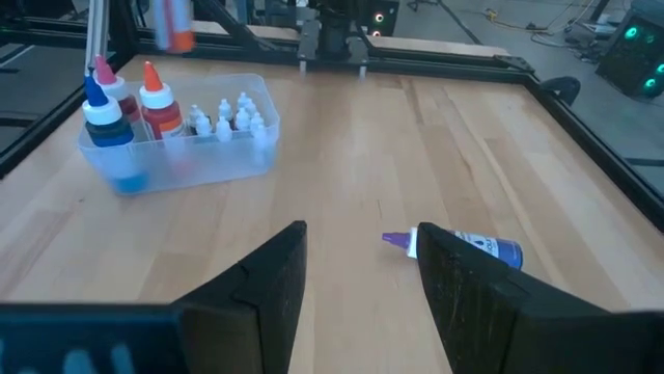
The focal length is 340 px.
Looking at the image, how far left or right of the fingertips is the bottle at <111, 82>, in millimetres? 212 mm left.
Tell me whether the jaws would still fall short of the bottle at <111, 82> once pushed 500 mm along their axis. No.
